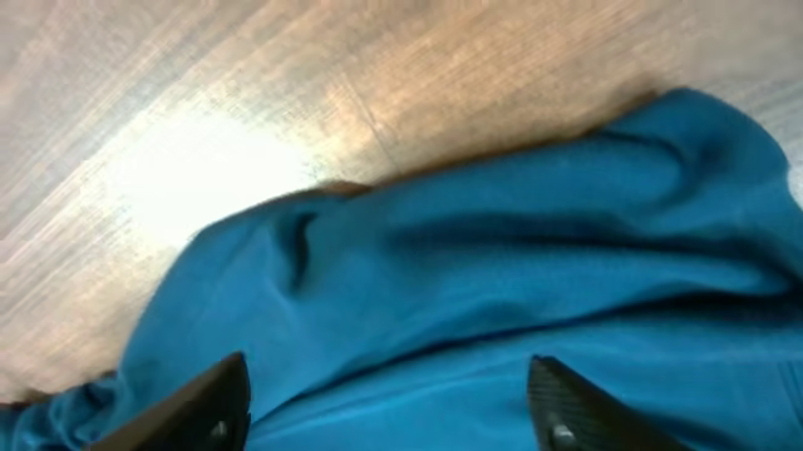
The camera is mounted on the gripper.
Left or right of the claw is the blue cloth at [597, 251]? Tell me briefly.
Right for the blue cloth at [597, 251].
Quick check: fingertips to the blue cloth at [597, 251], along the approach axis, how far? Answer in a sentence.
It's 94 mm.
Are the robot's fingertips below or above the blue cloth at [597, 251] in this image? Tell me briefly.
In the image, the robot's fingertips are below the blue cloth at [597, 251].
